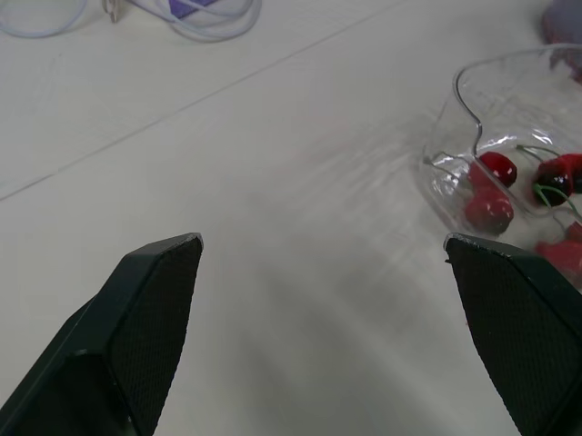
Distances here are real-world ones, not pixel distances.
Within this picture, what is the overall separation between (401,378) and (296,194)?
0.421 feet

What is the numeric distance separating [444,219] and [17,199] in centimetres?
27.9

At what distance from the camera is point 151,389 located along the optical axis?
2.67 inches

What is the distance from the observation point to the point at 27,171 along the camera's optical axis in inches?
9.37

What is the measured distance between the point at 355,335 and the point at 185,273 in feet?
0.423

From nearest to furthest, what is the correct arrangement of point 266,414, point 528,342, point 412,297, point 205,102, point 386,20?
point 528,342, point 266,414, point 412,297, point 205,102, point 386,20

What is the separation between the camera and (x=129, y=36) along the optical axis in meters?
0.335

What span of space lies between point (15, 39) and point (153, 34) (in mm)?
119

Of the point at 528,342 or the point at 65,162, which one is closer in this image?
the point at 528,342

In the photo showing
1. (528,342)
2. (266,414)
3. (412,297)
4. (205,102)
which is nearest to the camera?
(528,342)

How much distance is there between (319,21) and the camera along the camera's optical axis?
1.245 ft

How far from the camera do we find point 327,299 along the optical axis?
0.203 metres

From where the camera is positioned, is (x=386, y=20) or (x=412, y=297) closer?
(x=412, y=297)

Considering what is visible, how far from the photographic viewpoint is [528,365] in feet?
0.218

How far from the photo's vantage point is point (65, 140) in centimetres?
25.7

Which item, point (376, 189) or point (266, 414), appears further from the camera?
point (376, 189)

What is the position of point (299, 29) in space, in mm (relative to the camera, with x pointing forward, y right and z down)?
(367, 8, -196)

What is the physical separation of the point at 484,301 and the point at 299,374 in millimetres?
115

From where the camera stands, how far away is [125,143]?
0.847ft

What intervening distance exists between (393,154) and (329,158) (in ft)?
0.164

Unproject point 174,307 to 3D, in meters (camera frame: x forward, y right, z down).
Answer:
(0.080, -0.026, 0.020)

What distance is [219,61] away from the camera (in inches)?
12.77

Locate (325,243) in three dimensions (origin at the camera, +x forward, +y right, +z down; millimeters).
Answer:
(225, 21, 16)
